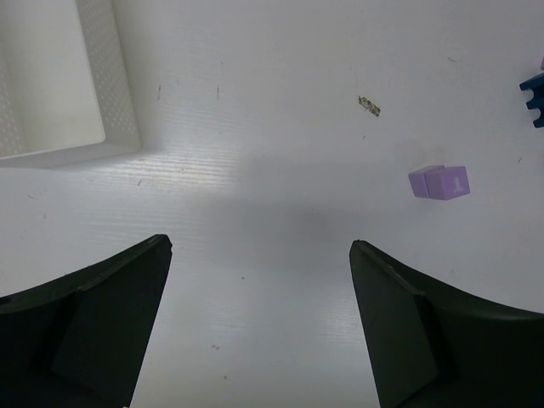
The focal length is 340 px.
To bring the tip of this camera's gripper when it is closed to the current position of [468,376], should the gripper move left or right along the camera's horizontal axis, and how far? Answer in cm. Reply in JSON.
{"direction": "right", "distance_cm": 4.4}

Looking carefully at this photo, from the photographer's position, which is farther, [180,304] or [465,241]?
[465,241]

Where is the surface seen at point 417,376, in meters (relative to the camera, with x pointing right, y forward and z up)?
(0.036, 0.081, -0.042)

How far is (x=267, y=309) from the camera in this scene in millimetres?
398

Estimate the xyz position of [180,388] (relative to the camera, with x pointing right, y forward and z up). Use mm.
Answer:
(-110, 397, -218)

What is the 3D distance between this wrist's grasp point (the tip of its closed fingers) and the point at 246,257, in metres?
0.246

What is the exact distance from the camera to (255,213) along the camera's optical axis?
0.387m

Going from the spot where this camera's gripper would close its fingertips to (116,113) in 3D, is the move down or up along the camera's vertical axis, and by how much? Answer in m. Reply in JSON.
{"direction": "up", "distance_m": 0.104}

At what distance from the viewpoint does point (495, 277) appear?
423mm

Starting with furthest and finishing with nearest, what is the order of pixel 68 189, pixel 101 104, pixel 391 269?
1. pixel 68 189
2. pixel 101 104
3. pixel 391 269

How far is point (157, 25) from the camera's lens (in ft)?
1.180

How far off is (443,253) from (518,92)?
21.7cm

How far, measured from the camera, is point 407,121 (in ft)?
1.295

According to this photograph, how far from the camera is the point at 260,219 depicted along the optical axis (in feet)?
1.274

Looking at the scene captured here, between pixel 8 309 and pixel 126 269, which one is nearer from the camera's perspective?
pixel 8 309

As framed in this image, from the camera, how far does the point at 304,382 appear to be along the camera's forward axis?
0.411 meters

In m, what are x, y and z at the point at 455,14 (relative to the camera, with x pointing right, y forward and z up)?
(0.215, 0.388, 0.227)

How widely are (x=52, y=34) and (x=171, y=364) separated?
389 millimetres

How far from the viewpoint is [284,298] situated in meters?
0.399

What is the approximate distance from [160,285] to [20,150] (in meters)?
0.319

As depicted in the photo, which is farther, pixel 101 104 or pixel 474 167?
pixel 474 167

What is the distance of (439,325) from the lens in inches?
2.78

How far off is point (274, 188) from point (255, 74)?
0.425ft

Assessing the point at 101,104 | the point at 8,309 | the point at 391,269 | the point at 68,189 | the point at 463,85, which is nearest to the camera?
the point at 8,309

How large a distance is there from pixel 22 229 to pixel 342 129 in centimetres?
37.7

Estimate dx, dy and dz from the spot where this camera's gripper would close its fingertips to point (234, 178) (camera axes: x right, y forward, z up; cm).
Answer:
(-3.7, 23.2, 5.0)

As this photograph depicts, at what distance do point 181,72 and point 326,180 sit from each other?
8.00 inches
